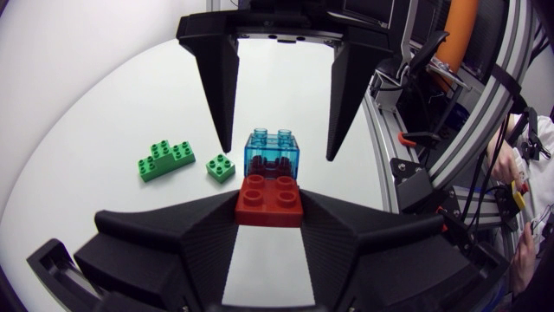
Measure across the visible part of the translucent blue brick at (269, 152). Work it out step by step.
True size ≈ 3.1 cm
Opposite edges: (245, 152), (299, 154)
Apparent size = √((299 - 245)² + (154 - 152)²) = 54 px
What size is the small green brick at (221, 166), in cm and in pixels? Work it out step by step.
True size ≈ 3.4 cm
Opposite edges: (212, 176), (229, 159)
Apparent size = √((229 - 212)² + (176 - 159)²) = 24 px
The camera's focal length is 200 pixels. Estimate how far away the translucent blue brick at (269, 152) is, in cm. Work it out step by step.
Distance from the camera = focal length · true size / apparent size = 200 · 3.1 / 54 = 11.5 cm
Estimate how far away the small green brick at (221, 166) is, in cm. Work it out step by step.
Distance from the camera = focal length · true size / apparent size = 200 · 3.4 / 24 = 28.3 cm
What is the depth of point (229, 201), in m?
0.08
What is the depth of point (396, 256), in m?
0.03
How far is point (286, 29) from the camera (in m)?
0.12
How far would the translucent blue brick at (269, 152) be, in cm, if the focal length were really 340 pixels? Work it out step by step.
Distance from the camera = focal length · true size / apparent size = 340 · 3.1 / 54 = 19.5 cm
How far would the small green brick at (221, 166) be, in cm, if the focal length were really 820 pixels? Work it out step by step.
Distance from the camera = focal length · true size / apparent size = 820 · 3.4 / 24 = 116.2 cm
